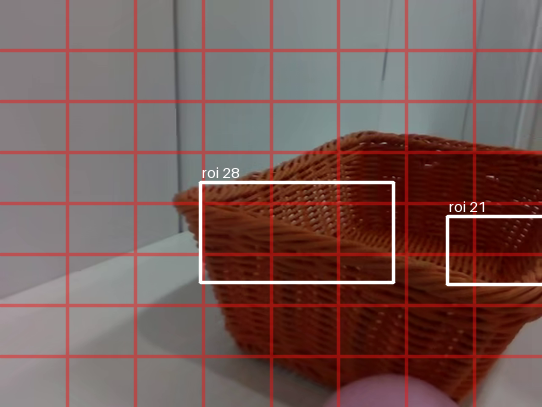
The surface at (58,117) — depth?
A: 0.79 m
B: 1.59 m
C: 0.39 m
C
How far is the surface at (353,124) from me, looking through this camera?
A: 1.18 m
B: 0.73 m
B
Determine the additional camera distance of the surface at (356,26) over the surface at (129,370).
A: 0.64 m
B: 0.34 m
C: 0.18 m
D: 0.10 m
B
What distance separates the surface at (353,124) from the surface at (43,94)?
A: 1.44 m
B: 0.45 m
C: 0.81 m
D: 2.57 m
B
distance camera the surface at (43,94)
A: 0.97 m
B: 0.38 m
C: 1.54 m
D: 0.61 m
B
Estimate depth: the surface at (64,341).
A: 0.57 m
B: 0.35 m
B
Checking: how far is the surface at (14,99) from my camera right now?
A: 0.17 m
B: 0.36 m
B
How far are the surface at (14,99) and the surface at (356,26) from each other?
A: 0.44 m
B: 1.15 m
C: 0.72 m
A
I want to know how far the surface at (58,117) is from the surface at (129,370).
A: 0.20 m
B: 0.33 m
A
